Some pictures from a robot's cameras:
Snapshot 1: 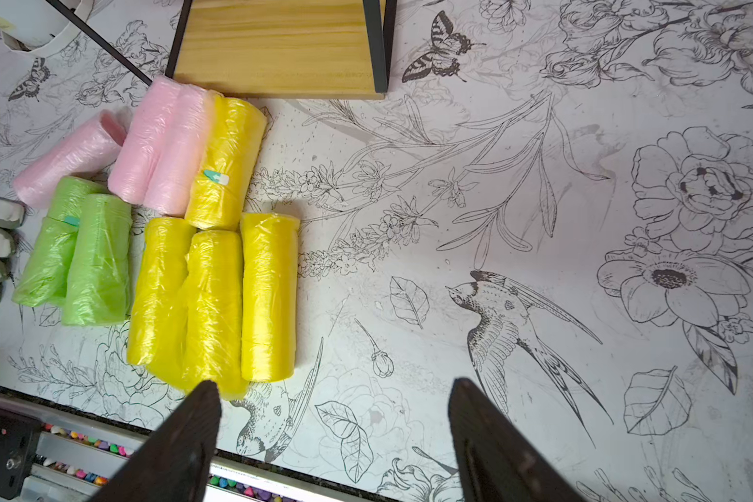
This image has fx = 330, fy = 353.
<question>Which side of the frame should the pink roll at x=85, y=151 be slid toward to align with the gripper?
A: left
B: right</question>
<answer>B</answer>
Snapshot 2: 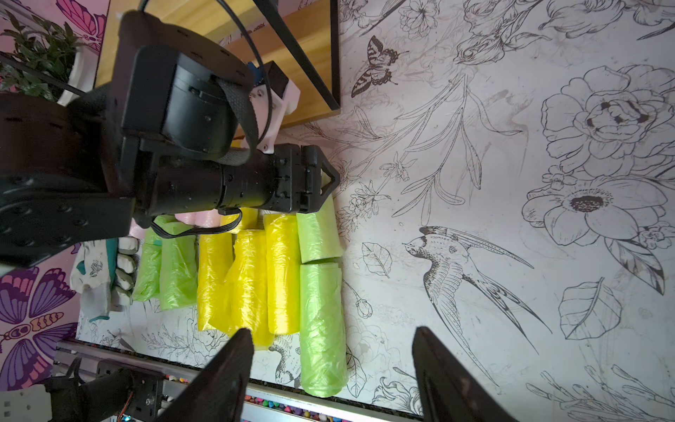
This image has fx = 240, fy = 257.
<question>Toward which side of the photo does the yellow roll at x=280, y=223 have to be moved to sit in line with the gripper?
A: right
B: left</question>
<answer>A</answer>
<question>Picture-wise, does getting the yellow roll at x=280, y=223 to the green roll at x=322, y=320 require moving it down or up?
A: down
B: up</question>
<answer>A</answer>
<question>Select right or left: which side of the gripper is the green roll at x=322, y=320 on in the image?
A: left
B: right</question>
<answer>A</answer>
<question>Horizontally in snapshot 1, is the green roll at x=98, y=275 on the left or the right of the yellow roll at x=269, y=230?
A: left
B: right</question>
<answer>A</answer>
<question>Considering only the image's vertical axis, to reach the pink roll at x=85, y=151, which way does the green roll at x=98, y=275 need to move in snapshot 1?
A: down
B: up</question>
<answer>B</answer>
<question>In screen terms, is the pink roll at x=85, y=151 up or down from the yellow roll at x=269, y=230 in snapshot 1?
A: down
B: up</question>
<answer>B</answer>
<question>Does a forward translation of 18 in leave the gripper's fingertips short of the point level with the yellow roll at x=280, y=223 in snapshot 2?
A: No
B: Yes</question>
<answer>A</answer>
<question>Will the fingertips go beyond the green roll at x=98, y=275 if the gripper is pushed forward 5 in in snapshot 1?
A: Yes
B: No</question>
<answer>B</answer>
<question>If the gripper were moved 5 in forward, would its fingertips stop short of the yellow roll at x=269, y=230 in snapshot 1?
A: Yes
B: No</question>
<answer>A</answer>
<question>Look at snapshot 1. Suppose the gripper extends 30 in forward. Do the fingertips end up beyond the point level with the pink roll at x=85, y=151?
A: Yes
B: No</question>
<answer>A</answer>
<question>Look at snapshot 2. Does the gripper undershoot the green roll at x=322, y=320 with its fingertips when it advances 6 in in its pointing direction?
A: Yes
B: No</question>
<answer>B</answer>
